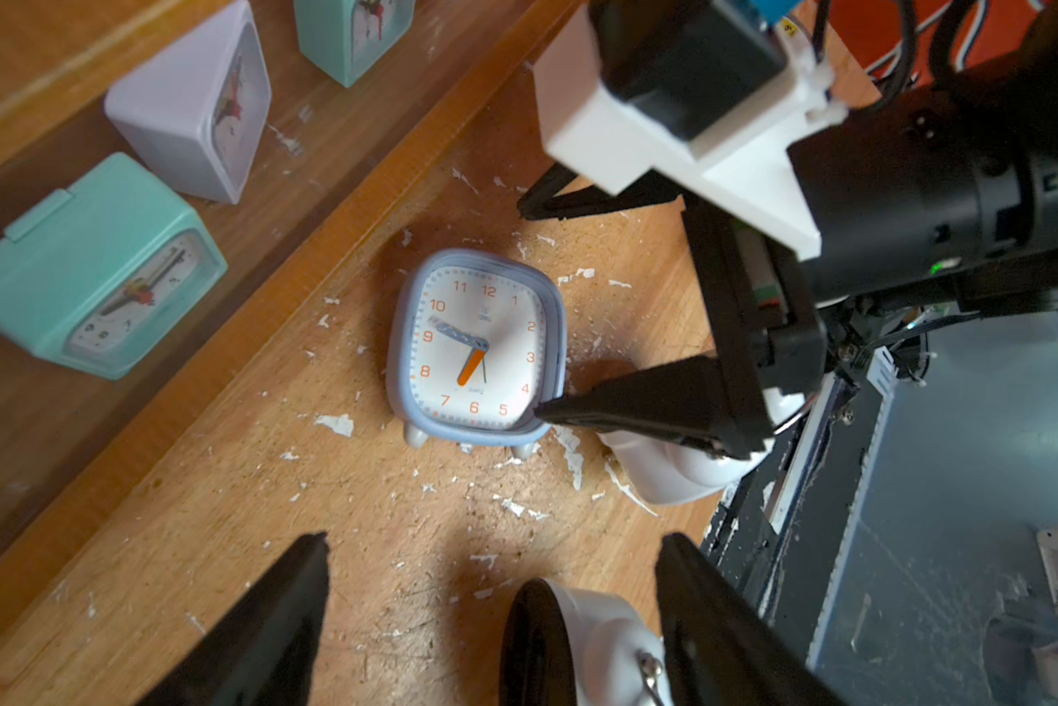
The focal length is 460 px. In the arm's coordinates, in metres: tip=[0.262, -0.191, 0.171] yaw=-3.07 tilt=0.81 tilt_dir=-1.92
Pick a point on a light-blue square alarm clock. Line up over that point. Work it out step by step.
Light-blue square alarm clock: pixel (97, 269)
Where the gripper would land: (366, 476)
Error right in the picture ≈ -0.098 m
Error up in the picture ≈ 0.067 m
Picture right, in the arm's axes = (cos(yaw), sin(yaw)) = (cos(-3.07), sin(-3.07)) = (-0.997, -0.072)
Picture up, in the arm's axes = (-sin(yaw), cos(yaw)) = (0.072, -0.997)
Move = error right × picture right + error up × picture up = -0.098 × (-0.997, -0.072) + 0.067 × (0.072, -0.997) = (0.103, -0.060) m
Target = tip + move = (0.262, -0.191) + (0.103, -0.060) = (0.365, -0.251) m
Distance to move = √(0.103² + (-0.060)²) = 0.119 m
Lined up already (within 0.02 m)? 0.119 ≥ 0.02, so no
